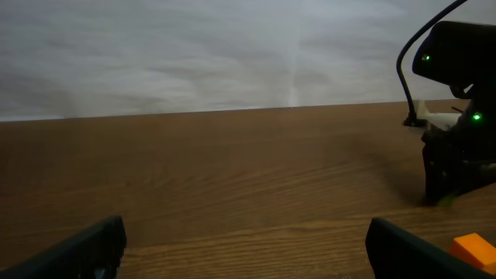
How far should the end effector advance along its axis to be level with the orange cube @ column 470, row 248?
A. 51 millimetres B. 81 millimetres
B
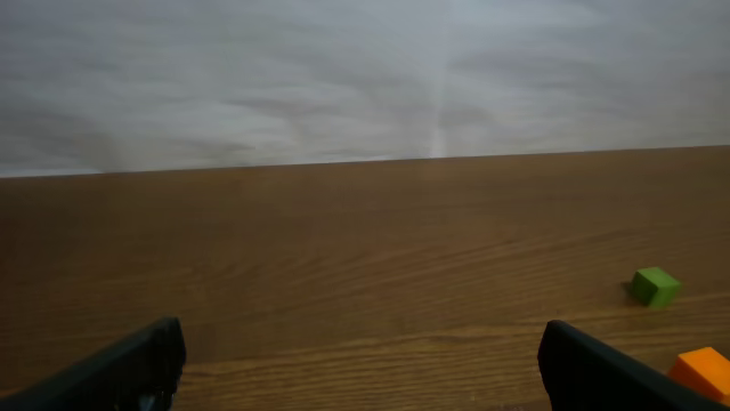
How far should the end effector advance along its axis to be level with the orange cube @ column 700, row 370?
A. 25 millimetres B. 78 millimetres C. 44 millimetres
B
